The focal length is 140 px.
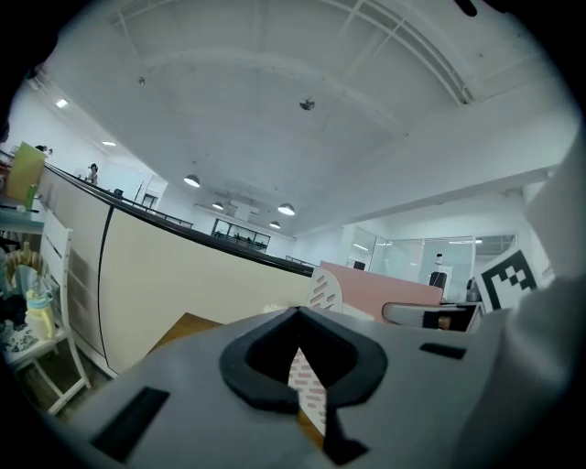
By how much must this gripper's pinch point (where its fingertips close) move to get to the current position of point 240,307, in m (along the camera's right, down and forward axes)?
(-0.203, 0.197, 0.330)

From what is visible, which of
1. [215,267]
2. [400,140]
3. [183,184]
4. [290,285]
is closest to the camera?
[215,267]

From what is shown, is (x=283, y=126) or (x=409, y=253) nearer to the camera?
(x=283, y=126)

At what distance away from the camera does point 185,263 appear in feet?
1.31

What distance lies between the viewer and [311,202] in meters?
5.37

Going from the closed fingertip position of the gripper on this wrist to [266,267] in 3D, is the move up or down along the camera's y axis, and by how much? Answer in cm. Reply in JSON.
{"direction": "down", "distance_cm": 5.6}

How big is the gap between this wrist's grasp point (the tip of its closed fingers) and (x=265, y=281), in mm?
401

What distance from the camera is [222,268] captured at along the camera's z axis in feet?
1.44

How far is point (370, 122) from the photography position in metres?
1.83

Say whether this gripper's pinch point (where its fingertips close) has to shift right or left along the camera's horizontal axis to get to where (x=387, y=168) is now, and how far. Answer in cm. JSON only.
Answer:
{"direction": "right", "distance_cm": 161.6}

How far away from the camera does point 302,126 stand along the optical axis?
7.913 feet

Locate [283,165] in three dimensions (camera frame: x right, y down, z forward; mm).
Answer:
(-356, -2116, 3799)

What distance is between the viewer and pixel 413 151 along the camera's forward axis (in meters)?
1.51

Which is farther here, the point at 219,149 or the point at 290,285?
the point at 219,149

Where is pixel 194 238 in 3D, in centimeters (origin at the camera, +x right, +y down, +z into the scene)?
(-35.4, 0.6, 42.3)

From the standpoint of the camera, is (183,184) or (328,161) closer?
(328,161)

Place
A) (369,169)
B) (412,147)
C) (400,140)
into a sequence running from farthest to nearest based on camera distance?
(369,169)
(400,140)
(412,147)

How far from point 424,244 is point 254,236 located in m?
6.49

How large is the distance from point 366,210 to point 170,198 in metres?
7.65

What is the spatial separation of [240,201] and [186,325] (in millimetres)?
6771

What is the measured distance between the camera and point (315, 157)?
317.2 centimetres

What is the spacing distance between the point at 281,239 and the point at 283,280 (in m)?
6.54

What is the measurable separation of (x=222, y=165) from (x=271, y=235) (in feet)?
12.67

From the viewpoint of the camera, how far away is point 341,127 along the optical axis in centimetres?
217.0

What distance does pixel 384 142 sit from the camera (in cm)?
210.0

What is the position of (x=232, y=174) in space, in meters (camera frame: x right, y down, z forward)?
(-2.462, -2.431, 4.831)

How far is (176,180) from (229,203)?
9.789 feet
